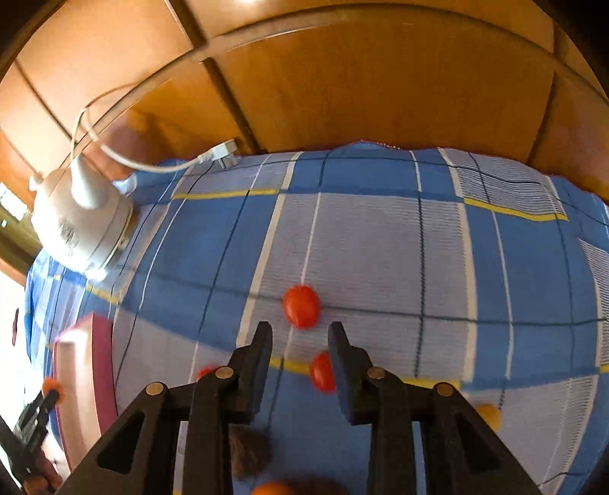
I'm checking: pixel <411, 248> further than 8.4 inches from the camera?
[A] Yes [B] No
[B]
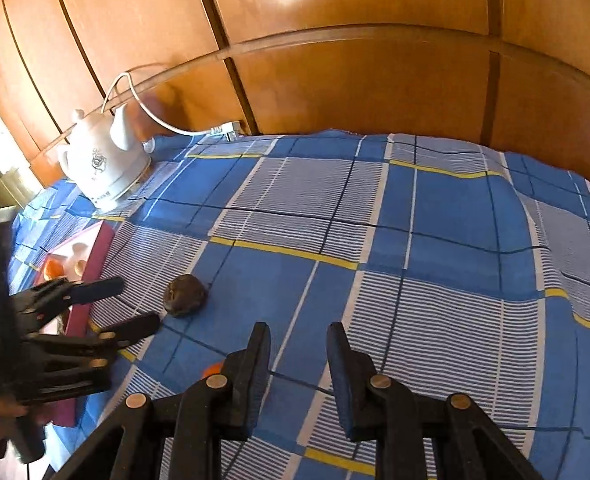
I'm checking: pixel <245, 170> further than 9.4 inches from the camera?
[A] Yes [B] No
[A]
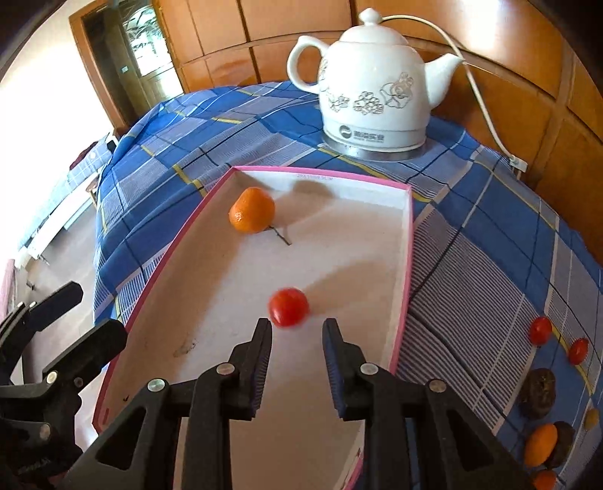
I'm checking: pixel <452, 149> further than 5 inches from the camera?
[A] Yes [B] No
[A]
